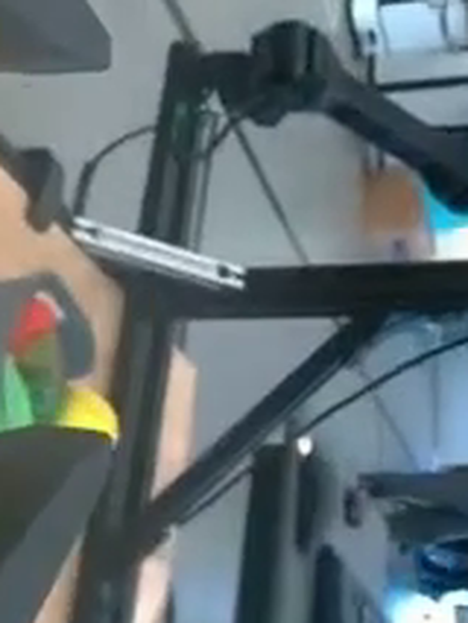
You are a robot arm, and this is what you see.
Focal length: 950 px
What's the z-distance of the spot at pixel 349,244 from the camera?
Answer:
About 5.19 m
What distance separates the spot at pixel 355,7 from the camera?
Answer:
About 5.44 m
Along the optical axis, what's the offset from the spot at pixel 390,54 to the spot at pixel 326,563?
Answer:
About -4.28 m
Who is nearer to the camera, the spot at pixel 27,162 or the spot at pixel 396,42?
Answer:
The spot at pixel 27,162
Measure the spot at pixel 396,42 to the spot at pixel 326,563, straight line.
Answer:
About 4.76 m
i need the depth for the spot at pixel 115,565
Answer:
About 0.77 m
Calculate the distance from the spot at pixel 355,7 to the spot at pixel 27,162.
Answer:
About 5.12 m
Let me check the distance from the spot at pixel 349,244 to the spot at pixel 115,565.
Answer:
About 4.52 m
